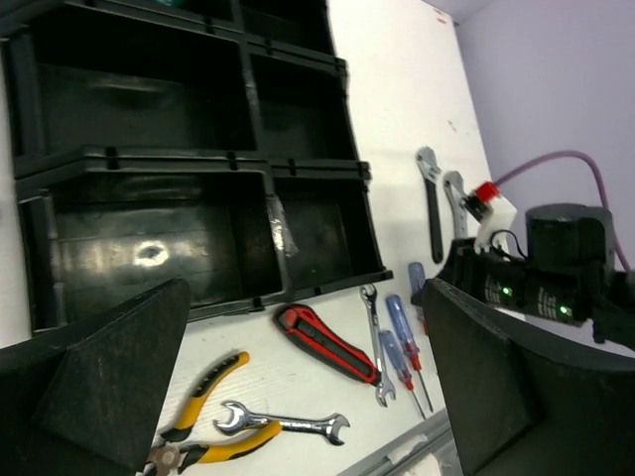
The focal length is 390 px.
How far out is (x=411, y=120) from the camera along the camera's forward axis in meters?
0.62

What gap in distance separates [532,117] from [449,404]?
0.77 m

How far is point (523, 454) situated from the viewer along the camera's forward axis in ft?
0.26

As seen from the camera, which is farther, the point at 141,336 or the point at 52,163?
the point at 52,163

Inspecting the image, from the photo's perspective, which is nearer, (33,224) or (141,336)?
(141,336)

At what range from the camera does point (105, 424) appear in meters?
0.09

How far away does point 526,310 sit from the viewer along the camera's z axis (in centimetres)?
40.4

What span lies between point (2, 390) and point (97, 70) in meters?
0.35

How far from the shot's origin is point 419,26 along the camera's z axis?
2.316ft

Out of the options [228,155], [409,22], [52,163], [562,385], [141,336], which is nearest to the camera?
[562,385]

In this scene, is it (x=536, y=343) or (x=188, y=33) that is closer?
(x=536, y=343)

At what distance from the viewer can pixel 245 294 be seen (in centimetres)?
36.9

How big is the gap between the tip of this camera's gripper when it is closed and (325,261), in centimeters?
30.4

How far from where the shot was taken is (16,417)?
0.215ft

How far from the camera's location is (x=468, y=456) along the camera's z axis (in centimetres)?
10.6

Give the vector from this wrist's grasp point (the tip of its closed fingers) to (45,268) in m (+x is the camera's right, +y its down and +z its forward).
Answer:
(-0.177, 0.000, 0.105)

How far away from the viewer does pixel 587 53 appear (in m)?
0.66

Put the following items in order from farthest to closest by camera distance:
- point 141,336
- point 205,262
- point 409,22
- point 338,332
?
point 409,22, point 338,332, point 205,262, point 141,336

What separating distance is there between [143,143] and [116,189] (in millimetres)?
75

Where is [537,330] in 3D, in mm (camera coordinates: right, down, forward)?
(52, 21, 91)

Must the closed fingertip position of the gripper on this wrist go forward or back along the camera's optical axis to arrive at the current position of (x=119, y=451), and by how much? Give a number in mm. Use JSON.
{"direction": "back", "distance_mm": 51}

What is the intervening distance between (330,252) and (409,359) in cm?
18.3

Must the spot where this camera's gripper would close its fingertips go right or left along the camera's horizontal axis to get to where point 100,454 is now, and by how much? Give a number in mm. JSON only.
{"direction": "left", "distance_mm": 46}

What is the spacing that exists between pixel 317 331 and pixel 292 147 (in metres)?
0.21

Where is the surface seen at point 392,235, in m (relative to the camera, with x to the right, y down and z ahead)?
(0.100, -0.010, 0.539)

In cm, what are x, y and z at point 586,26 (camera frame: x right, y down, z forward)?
(46.1, -37.5, 66.2)

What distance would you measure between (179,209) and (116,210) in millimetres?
52
